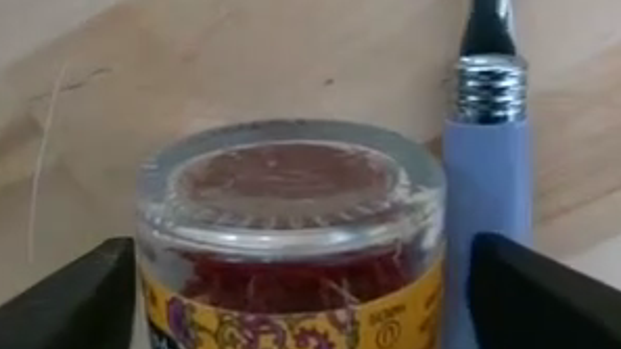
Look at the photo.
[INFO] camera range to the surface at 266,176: 9.0 centimetres
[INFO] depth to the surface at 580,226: 12.6 centimetres
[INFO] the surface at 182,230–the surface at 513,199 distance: 5.7 centimetres
